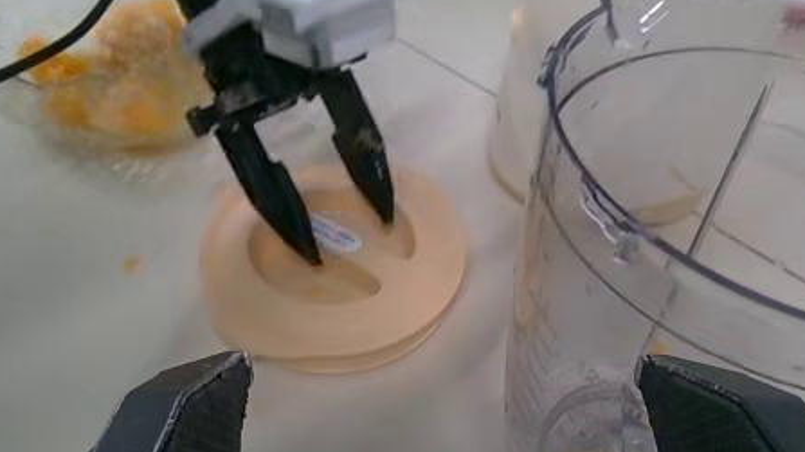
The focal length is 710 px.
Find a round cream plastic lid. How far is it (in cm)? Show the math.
Position in the image: (355, 312)
Opposite edges: (200, 269), (463, 269)
Apparent size = 463 - 200 = 263 px
Actual size ≈ 13.4 cm
Depth = focal length * actual size / apparent size = 710 * 13.4 / 263 = 36.2 cm
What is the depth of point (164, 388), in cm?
8.0
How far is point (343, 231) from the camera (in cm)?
37.1
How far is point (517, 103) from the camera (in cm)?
35.6
